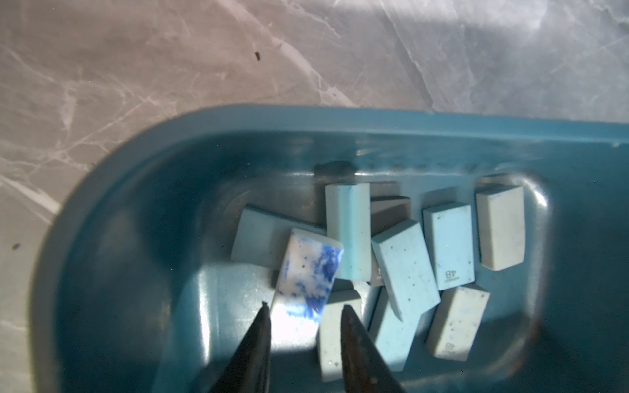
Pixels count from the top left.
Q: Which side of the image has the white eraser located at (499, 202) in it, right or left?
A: right
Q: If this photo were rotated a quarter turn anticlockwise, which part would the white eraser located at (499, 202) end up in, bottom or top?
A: top
